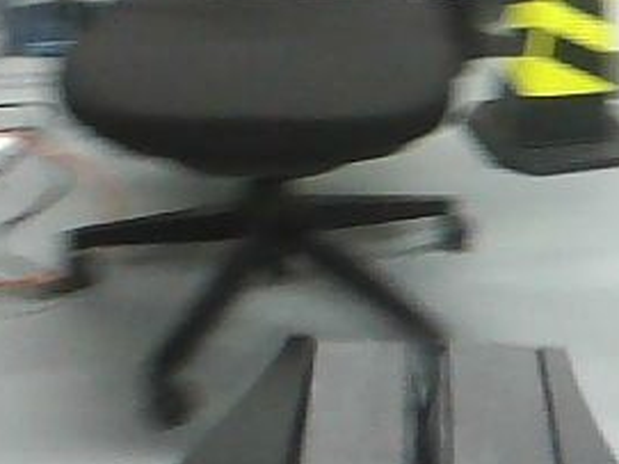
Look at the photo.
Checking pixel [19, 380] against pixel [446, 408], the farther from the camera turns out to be pixel [19, 380].
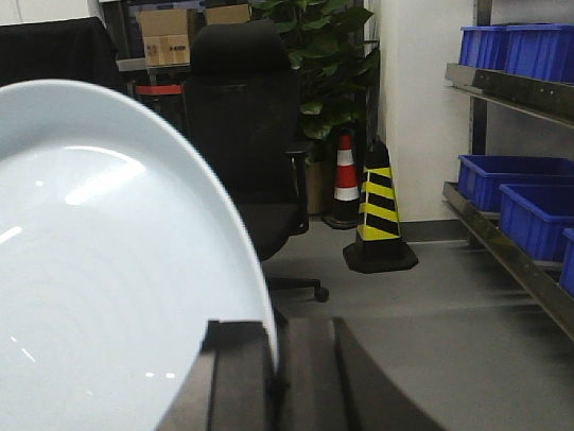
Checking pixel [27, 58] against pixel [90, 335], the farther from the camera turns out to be pixel [27, 58].
